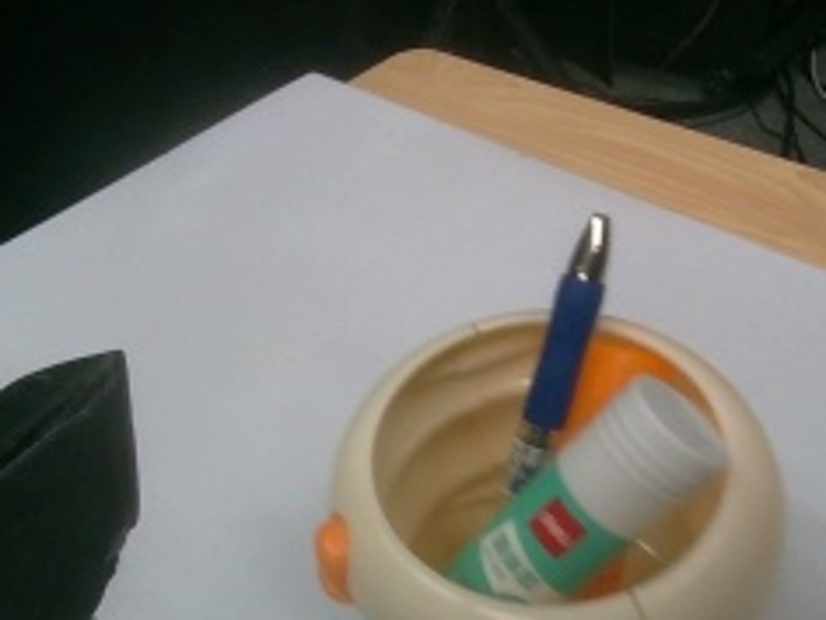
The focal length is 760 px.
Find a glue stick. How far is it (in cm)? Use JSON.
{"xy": [645, 453], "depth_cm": 15.3}
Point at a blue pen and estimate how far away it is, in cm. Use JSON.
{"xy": [579, 285], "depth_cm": 18.1}
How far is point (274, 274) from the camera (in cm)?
38.8
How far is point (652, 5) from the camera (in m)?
1.415
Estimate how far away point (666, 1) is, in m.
1.397
